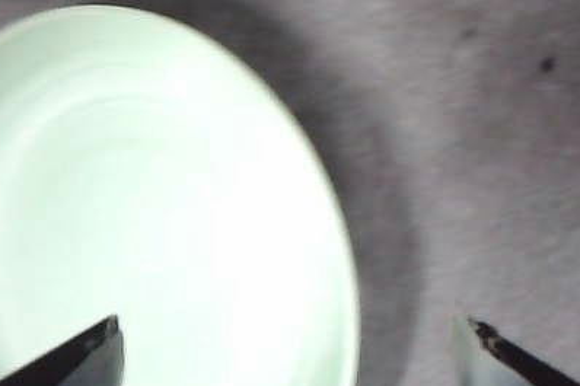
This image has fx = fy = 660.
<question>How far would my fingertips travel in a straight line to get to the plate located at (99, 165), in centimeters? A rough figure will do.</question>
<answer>about 15cm</answer>
